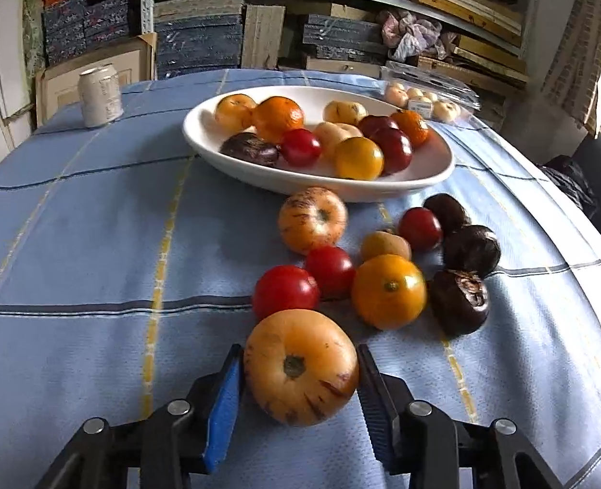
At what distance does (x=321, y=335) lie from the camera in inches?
4.10

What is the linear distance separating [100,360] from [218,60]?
1.374m

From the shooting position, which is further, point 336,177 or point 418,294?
point 336,177

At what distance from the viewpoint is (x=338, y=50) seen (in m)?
1.128

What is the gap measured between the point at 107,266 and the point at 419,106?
1.577ft

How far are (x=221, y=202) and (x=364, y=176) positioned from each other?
0.348ft

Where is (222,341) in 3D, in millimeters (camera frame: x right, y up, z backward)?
(-38, -47, -135)

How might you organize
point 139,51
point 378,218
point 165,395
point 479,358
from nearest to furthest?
1. point 165,395
2. point 479,358
3. point 378,218
4. point 139,51

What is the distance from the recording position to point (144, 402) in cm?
10.7

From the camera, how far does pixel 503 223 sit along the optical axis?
24.0cm

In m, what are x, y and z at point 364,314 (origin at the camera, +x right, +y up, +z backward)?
(0.030, -0.033, -0.135)

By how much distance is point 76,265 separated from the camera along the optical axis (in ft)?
0.521

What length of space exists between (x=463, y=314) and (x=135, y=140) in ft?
1.174

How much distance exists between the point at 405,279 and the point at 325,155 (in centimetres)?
14.3

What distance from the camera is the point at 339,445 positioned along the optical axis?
103 mm

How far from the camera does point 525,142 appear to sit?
4.107 feet

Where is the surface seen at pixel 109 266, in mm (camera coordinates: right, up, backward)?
(-122, -11, -161)

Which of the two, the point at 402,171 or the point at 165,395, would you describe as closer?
the point at 165,395

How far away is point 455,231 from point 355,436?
135 millimetres

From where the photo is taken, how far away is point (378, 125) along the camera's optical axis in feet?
0.839

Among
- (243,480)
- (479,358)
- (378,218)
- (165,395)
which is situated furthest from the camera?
(378,218)

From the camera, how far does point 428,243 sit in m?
0.181

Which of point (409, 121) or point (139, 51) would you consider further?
point (139, 51)
